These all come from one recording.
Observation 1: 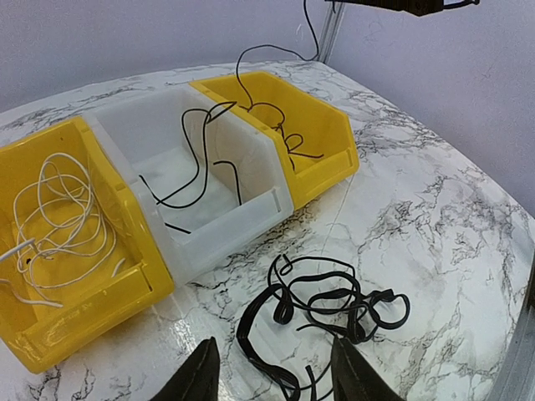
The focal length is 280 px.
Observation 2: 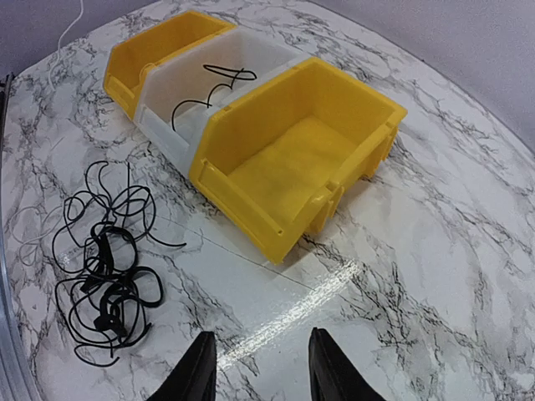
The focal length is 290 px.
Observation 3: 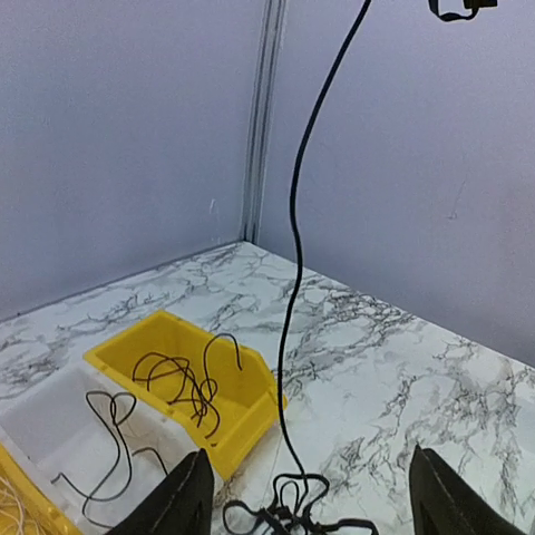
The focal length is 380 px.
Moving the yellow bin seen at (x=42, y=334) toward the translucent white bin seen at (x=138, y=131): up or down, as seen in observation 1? Up.
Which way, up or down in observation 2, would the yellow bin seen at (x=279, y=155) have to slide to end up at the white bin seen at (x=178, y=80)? Up.
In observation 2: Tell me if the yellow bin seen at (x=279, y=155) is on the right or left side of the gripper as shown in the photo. Right.
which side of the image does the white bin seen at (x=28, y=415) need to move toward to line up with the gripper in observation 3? Right.
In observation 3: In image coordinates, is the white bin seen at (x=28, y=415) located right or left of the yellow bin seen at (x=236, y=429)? Left.
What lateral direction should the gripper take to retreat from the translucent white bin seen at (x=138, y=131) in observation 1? Right.
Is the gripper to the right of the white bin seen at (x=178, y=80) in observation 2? Yes.
